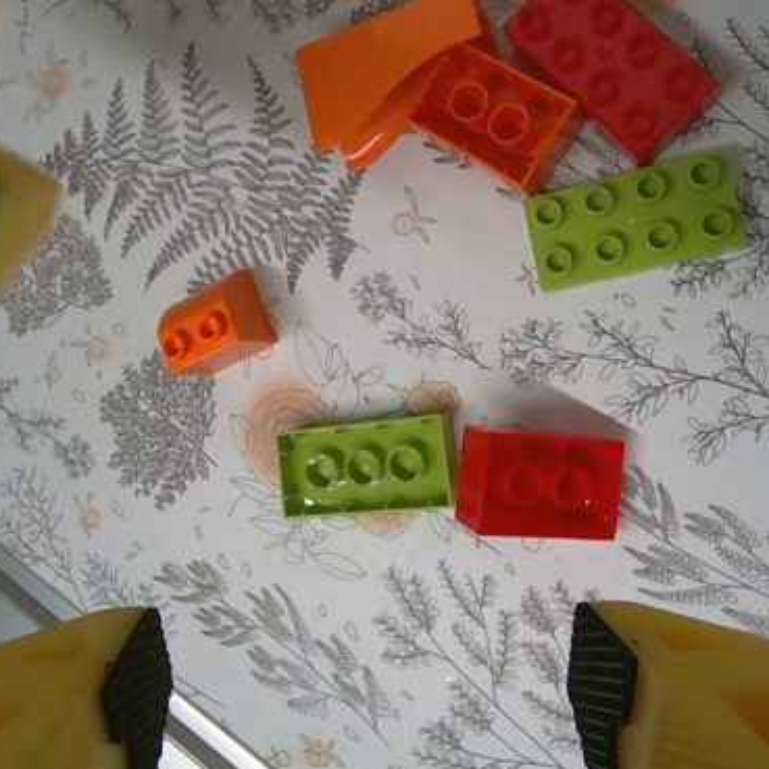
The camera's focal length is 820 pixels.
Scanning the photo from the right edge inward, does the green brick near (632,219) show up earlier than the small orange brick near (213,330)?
yes

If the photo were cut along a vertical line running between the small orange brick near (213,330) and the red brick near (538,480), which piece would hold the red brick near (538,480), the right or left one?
right

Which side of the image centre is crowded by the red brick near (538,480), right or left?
right

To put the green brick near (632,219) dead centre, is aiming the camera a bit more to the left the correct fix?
no

